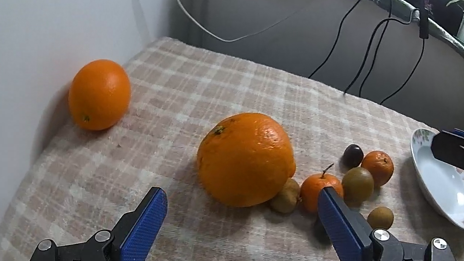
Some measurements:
### Set the gripper width for the large orange located at (245, 159): how wide is it, in centimeters? Number only.
7.0

### Which object, the dark plum located at (353, 155) or the large orange located at (245, 159), has more distance to the camera?
dark plum

### Range to the checked cloth located at (210, 252), in centimeters? Number only.
13.8

